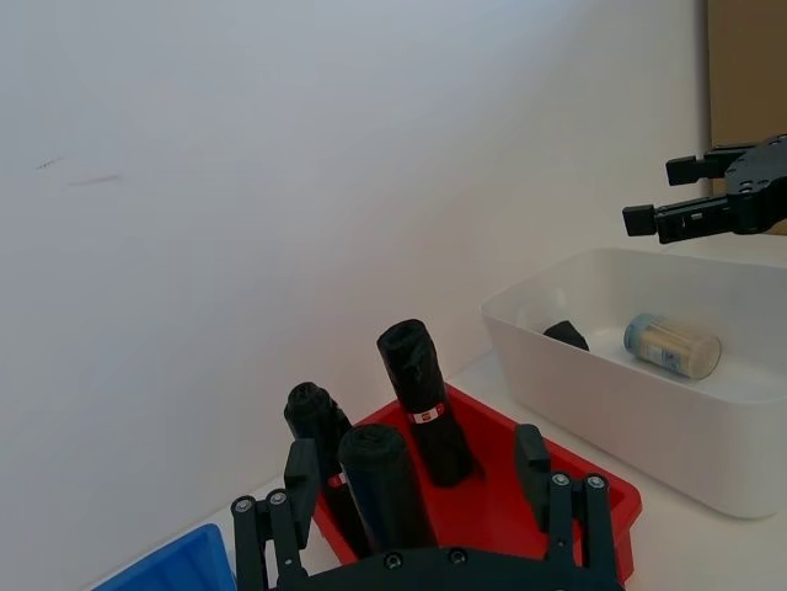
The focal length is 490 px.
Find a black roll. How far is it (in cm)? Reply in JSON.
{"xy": [406, 345], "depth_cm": 39.3}
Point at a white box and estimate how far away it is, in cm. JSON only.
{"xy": [708, 436], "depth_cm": 31.9}
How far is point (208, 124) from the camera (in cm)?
44.9
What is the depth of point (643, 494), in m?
0.386
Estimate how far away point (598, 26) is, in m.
0.652
